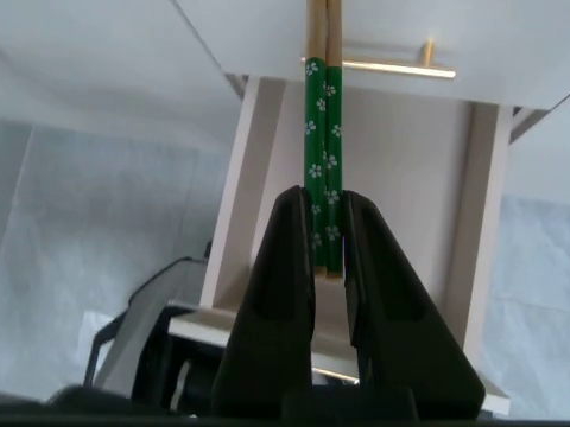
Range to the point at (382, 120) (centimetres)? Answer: 65.2 centimeters
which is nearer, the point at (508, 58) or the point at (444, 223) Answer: the point at (508, 58)
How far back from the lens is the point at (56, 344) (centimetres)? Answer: 119.2 centimeters
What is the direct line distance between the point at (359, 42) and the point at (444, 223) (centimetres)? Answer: 34.3 centimeters
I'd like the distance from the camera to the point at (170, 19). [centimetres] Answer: 41.0 centimeters
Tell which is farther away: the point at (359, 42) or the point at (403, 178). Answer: the point at (403, 178)
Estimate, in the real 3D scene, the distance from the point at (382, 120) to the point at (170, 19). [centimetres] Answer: 37.7 centimeters
